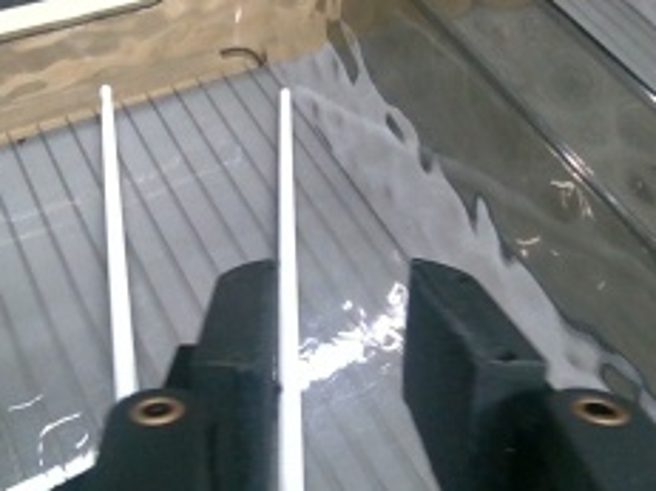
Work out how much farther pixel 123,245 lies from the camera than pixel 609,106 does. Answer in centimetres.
approximately 2.6 centimetres

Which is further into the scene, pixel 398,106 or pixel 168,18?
pixel 168,18

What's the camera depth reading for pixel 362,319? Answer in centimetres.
approximately 19.0 centimetres

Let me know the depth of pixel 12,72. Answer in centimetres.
approximately 19.8 centimetres

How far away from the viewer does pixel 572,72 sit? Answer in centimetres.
approximately 16.9 centimetres

